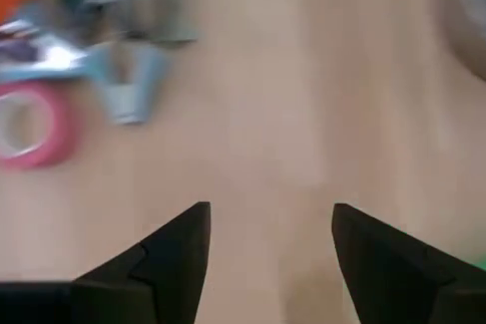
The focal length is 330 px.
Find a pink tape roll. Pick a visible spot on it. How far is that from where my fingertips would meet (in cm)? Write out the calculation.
Where the fingertips would meet: pixel (277, 219), depth ≈ 10.9 cm
Pink tape roll: pixel (9, 96), depth ≈ 21.9 cm
Forward = object depth − fingertip depth = 21.9 − 10.9 = 11.0 cm
Right of the fingertips ≈ -17.1 cm
Down from the fingertips ≈ -6.4 cm
Distance = √(forward² + right² + down²) = √(11.0² + (-17.1)² + (-6.4)²) = 21.3 cm
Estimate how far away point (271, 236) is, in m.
0.235
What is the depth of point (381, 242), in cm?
7.6
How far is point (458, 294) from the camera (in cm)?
5.4
